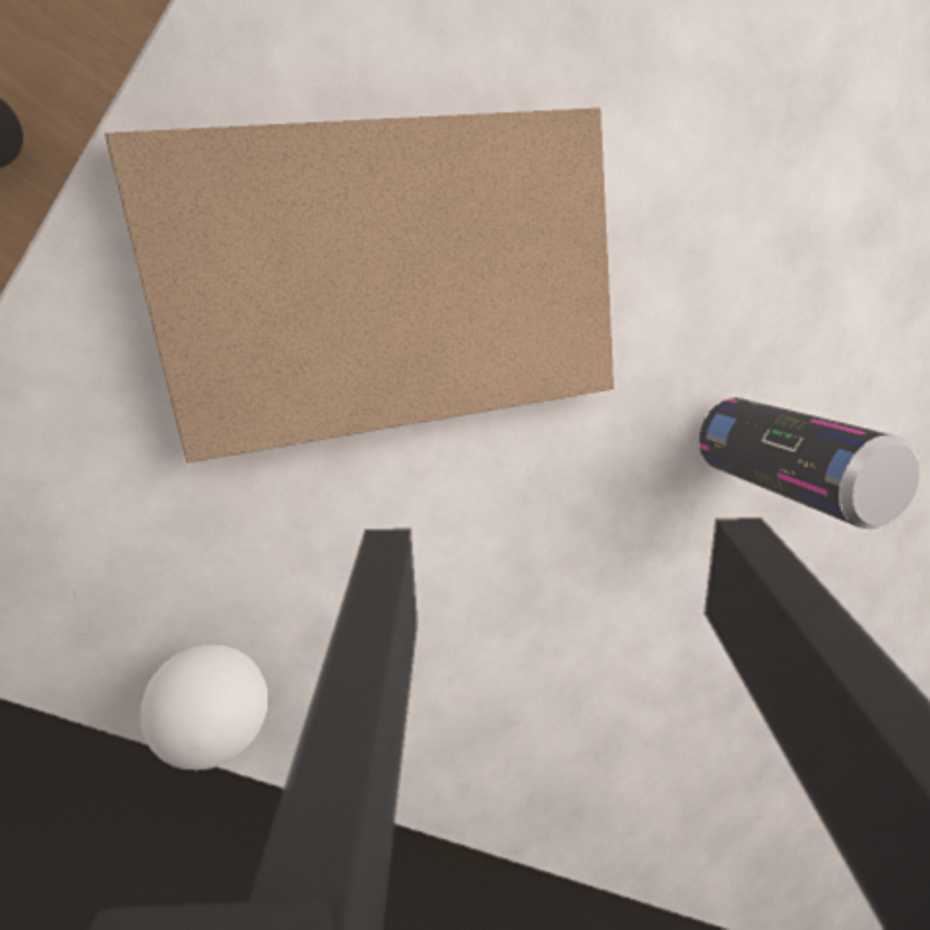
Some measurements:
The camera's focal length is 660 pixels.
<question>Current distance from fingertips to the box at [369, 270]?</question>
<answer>about 27 cm</answer>
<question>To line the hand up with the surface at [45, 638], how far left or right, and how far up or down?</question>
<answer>26 cm left and 17 cm down</answer>
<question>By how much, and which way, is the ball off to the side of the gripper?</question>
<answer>16 cm left</answer>
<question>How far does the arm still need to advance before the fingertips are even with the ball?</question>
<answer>about 17 cm</answer>
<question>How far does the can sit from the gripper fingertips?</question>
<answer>about 30 cm</answer>
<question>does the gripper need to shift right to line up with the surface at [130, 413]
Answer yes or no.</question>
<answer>no</answer>
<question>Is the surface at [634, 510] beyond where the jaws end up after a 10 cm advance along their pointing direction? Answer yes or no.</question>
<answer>yes</answer>
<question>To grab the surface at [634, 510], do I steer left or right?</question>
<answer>right</answer>
